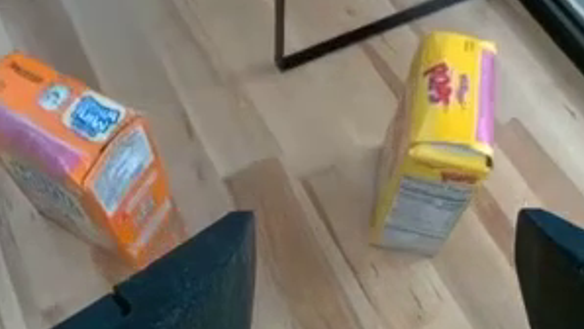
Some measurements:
**Question:** How distant is the orange box @ (71, 155) from the yellow box @ (439, 145)? (Unit: inches) Leave out the unit.
**Answer:** 6

**Question:** Compared with point (488, 267), is the orange box @ (71, 155) farther from the camera? Answer yes or no.
**Answer:** No

**Question:** Compare the depth of point (275, 112) and the yellow box @ (439, 145). Which is farther?
**Answer:** point (275, 112)

**Question:** What is the direct line distance between point (387, 34) and point (488, 267)? (Unit: inches) Leave out the unit.
**Answer:** 7

